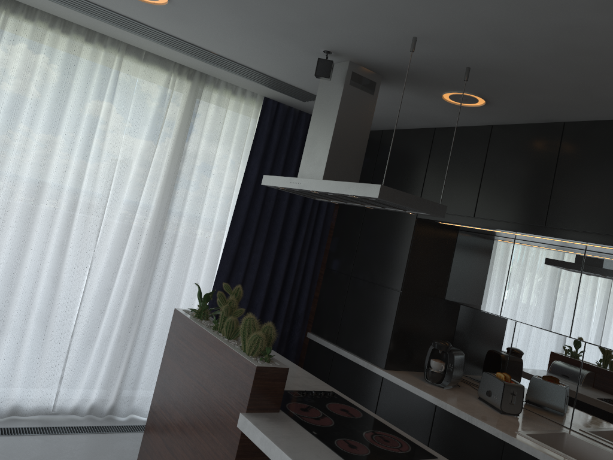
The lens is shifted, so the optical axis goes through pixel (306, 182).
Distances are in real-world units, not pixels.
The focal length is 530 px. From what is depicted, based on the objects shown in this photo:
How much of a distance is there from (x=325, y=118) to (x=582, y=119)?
145 cm

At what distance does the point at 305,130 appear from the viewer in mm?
4432

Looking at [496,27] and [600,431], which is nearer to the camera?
[496,27]

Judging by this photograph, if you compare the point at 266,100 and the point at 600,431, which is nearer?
the point at 600,431

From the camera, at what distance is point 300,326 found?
14.8ft

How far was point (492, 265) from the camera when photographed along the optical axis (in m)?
3.79

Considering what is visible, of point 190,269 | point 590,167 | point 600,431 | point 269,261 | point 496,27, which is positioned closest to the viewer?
point 496,27

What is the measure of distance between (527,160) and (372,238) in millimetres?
1383

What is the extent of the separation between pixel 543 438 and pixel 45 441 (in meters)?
2.96

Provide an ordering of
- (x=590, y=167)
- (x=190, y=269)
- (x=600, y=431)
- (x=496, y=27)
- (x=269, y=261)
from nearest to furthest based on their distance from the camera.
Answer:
1. (x=496, y=27)
2. (x=590, y=167)
3. (x=600, y=431)
4. (x=190, y=269)
5. (x=269, y=261)

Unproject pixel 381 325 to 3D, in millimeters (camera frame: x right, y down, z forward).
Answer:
(551, 1045, 3875)

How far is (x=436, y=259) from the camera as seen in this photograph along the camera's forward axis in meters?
3.99

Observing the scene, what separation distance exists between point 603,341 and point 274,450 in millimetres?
2126

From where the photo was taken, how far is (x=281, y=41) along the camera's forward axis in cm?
284

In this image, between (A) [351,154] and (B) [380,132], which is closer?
(A) [351,154]

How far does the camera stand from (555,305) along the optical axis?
11.0ft

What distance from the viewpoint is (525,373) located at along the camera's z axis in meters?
3.61

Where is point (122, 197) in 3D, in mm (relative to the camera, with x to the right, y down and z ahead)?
(-1298, 103, 3728)

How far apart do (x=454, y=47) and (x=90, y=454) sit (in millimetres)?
3085

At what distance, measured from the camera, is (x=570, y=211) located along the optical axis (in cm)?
293

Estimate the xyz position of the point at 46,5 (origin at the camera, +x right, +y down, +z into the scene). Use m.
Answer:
(-1.55, -1.06, 3.17)

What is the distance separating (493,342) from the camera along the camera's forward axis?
3861 mm

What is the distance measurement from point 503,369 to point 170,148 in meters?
2.88
